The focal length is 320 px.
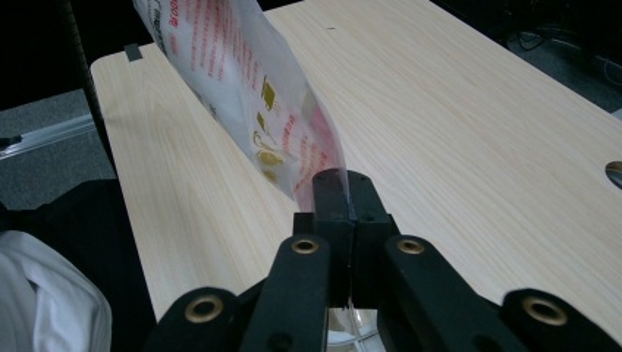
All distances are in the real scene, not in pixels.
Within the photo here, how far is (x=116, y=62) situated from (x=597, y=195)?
2.197 feet

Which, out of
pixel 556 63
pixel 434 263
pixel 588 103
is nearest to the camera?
pixel 434 263

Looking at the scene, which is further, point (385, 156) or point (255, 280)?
point (385, 156)

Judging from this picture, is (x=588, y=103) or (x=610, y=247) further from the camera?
(x=588, y=103)

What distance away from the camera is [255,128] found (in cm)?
12.7

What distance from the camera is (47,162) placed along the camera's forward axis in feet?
3.798

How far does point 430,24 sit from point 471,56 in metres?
0.104

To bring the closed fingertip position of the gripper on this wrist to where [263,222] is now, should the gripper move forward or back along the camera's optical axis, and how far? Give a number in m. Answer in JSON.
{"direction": "forward", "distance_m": 0.222}

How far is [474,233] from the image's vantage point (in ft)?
1.070

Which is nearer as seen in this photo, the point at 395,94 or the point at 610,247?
the point at 610,247

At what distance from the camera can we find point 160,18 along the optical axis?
117 mm

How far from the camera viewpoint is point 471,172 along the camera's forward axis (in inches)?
14.63

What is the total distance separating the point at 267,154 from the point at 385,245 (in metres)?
0.078

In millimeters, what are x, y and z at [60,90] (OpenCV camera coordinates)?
(-922, -316, 1167)

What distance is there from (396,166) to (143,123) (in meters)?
0.329

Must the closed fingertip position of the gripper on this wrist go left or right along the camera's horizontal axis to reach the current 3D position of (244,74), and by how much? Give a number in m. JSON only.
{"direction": "left", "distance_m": 0.032}

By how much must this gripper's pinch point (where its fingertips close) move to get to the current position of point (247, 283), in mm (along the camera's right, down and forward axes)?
(-68, 95, 185)

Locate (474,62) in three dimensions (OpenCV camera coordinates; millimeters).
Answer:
(255, -176, 493)

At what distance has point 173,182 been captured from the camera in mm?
363

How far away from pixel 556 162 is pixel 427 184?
0.545ft

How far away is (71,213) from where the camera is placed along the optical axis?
0.412 m

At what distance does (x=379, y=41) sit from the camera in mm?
524

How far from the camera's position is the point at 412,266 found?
0.209 ft

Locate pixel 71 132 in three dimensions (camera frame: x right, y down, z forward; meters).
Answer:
(-0.924, -0.166, 1.220)

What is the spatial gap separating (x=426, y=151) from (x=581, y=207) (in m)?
0.173

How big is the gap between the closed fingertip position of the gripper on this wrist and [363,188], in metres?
0.018

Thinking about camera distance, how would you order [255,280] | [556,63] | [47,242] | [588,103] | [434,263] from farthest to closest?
[556,63] → [588,103] → [47,242] → [255,280] → [434,263]
